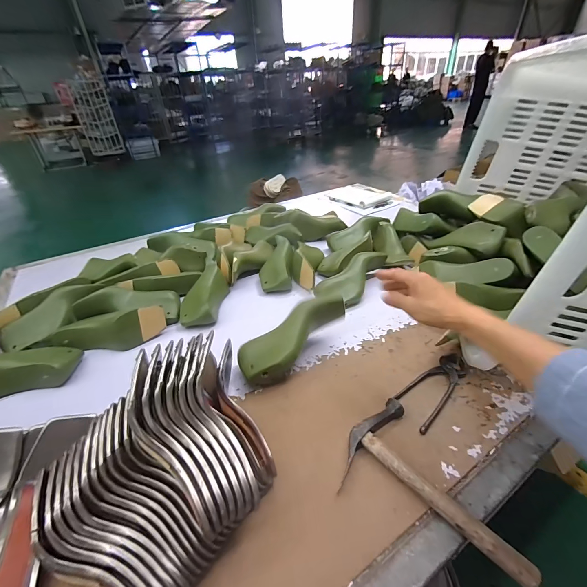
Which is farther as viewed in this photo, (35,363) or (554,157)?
(554,157)

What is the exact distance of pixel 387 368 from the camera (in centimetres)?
53.8

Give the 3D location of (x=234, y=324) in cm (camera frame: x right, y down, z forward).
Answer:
(-13.9, 7.3, 68.7)

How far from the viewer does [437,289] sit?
0.383 metres

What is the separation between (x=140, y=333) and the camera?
2.034ft

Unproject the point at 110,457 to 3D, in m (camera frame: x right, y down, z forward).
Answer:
(-0.224, 0.201, 0.358)

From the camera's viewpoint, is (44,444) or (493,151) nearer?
(44,444)

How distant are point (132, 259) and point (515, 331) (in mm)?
852

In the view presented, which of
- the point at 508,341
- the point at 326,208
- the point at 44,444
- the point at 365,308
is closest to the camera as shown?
the point at 508,341

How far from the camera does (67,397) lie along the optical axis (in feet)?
1.743

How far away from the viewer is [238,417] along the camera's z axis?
44.3cm

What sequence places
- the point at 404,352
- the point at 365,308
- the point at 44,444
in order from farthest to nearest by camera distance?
the point at 365,308 > the point at 404,352 > the point at 44,444

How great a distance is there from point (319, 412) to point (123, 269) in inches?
25.90

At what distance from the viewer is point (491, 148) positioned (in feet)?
2.795

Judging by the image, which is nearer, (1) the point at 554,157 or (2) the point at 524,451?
(2) the point at 524,451

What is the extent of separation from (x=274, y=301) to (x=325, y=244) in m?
0.324

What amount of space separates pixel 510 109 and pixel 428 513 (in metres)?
0.972

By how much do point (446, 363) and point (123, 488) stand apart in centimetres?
52.6

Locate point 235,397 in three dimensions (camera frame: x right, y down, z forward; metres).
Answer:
(-0.100, 0.178, 0.503)

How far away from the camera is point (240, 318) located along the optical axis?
706 millimetres

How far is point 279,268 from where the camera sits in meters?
0.779

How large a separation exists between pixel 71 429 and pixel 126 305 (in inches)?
12.42

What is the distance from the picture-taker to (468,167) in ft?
2.974
